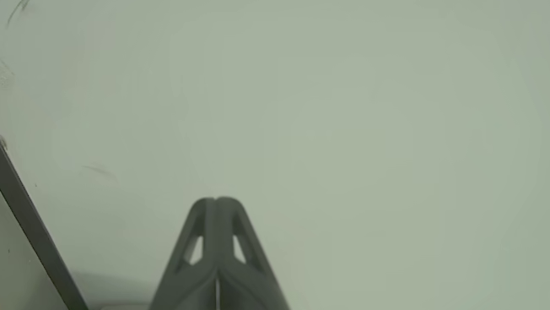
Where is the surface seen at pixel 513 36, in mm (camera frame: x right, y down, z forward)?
(248, -124, 458)

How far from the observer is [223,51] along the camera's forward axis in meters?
0.507

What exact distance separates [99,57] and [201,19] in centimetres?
14.5

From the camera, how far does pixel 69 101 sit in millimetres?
549

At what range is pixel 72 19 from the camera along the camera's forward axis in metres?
0.480

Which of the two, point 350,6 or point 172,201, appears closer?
point 350,6

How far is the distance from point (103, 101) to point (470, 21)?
455 millimetres

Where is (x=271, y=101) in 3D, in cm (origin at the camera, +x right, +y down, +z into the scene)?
(-0.6, -6.8, 53.5)

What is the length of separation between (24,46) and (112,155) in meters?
0.196

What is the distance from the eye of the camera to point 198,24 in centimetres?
48.8

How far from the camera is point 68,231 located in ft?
2.271

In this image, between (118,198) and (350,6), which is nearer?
(350,6)

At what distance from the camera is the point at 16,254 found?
2.164ft

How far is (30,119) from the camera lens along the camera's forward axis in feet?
1.857

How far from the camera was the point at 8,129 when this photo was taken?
577mm

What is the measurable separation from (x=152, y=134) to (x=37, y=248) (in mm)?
354

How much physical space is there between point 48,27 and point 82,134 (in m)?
0.164

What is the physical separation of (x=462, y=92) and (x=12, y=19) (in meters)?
0.551

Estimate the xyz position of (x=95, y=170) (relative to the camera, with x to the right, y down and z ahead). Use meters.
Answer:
(-0.282, 0.025, 0.622)

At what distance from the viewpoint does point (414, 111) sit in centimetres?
51.5
